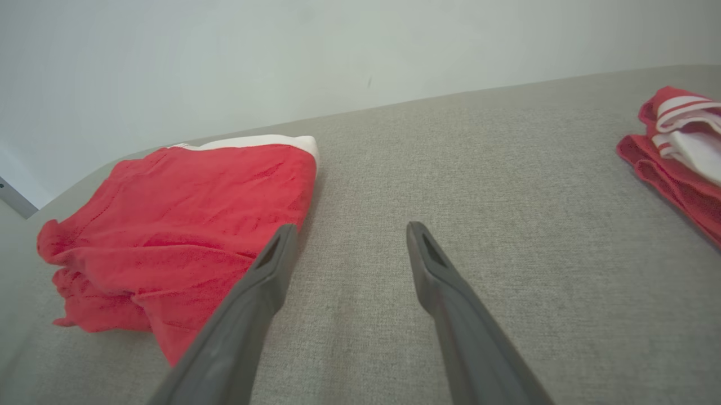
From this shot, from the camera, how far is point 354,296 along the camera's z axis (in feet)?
0.525

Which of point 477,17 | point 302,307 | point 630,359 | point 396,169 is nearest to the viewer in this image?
point 630,359

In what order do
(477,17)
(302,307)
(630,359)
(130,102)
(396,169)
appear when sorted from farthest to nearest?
(130,102) > (477,17) > (396,169) > (302,307) > (630,359)

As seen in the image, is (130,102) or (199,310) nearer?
(199,310)

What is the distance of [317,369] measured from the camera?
137 mm

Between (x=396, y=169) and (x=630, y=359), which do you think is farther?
(x=396, y=169)

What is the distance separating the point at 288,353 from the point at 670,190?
239mm

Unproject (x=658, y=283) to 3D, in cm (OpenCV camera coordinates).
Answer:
(14.4, 2.9, 12.7)

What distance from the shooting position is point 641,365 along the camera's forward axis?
10.8 centimetres

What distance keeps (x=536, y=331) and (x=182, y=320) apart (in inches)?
6.83

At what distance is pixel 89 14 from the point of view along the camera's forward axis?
0.518m

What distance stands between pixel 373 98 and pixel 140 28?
1.603ft

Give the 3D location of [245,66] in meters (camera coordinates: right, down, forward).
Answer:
(-0.232, -0.318, 0.547)

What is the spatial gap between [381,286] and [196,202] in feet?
0.455

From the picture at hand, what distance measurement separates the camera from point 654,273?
0.130 meters

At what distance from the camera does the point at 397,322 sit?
144mm

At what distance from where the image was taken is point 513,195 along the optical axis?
186 millimetres

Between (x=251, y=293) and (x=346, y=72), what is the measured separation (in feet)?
1.798

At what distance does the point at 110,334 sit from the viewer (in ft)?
0.594

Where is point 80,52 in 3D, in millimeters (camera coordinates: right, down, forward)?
(-619, -380, 567)

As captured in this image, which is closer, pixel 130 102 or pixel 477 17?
pixel 477 17

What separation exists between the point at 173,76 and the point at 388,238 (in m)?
0.664

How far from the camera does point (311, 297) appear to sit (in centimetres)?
16.6
